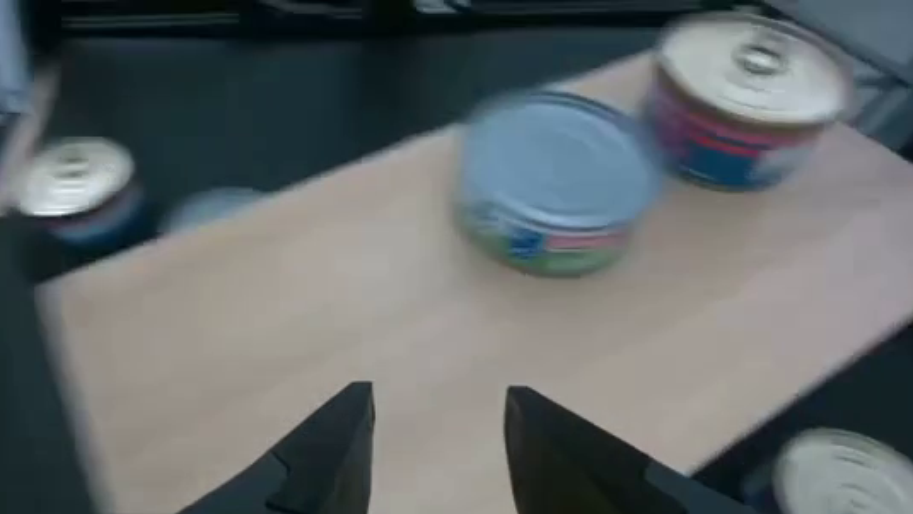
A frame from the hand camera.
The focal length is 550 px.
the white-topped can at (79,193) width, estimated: 9 cm.
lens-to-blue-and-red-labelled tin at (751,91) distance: 25 cm.
